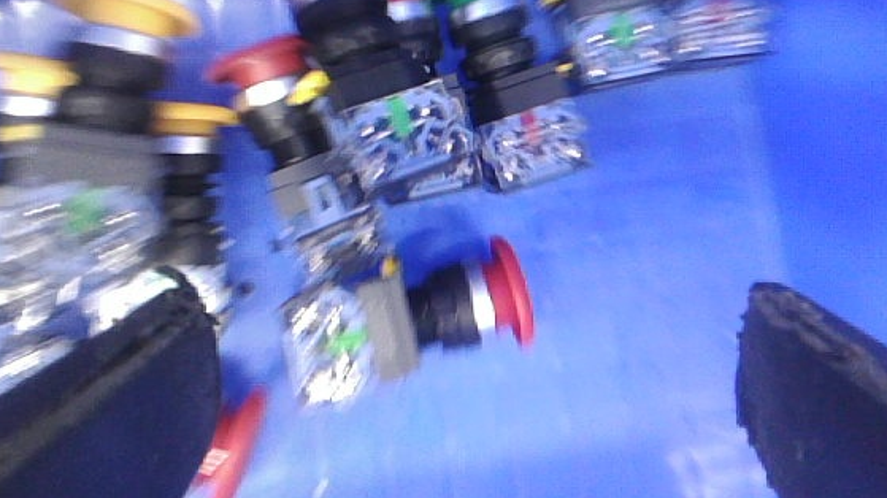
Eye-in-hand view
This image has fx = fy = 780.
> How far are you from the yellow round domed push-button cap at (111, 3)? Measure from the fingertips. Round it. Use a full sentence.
The yellow round domed push-button cap at (111, 3) lies roughly 15 cm from the fingertips.
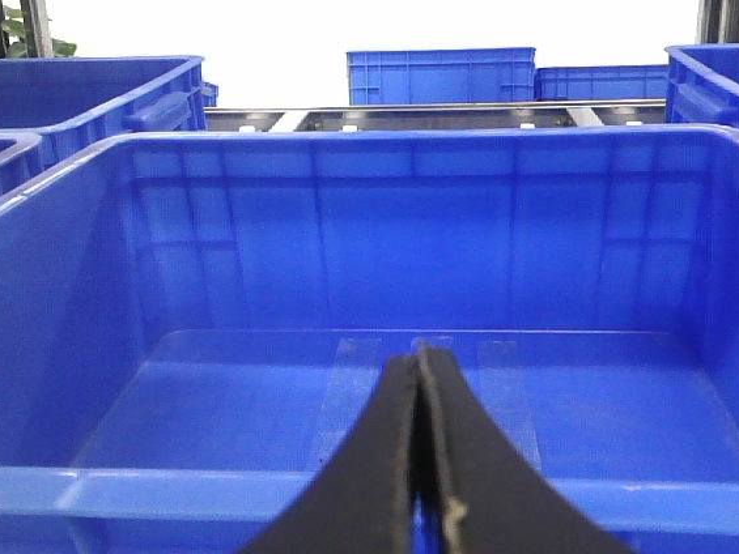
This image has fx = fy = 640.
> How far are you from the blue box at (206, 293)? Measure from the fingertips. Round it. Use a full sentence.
The blue box at (206, 293) lies roughly 40 cm from the fingertips.
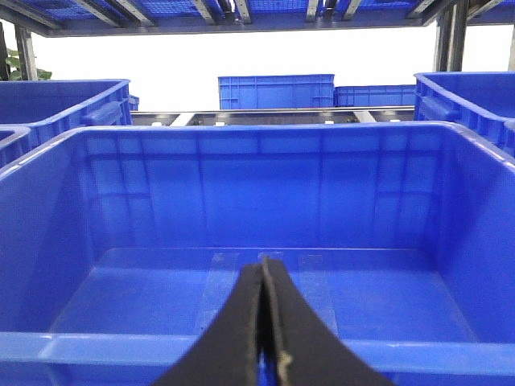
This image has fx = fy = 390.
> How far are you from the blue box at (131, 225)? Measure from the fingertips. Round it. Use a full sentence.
The blue box at (131, 225) lies roughly 40 cm from the fingertips.
